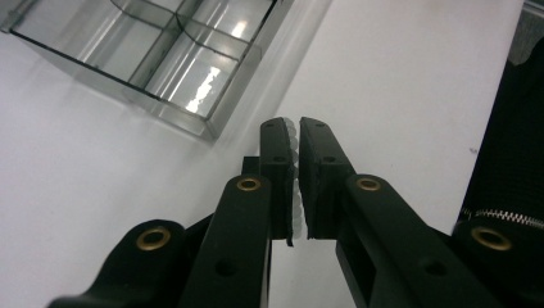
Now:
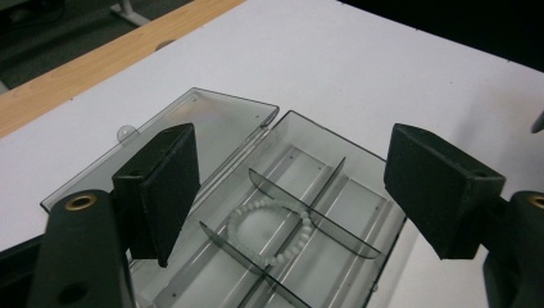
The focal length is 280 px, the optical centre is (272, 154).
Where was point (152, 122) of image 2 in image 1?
out of view
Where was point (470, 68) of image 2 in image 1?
out of view
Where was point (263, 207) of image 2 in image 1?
out of view
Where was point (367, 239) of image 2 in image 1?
out of view
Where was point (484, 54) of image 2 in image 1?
out of view
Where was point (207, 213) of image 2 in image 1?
out of view
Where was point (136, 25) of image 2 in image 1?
out of view
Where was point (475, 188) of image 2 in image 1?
on the gripper
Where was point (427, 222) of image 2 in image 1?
on the gripper
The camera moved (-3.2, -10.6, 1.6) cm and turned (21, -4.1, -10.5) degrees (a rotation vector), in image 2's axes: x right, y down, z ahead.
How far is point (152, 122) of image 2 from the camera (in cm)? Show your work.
In image 1: out of view, so can't triangulate
Depth by eye ≈ 29.0 cm
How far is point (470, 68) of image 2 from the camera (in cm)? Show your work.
In image 1: out of view, so can't triangulate
Depth by eye ≈ 36.4 cm
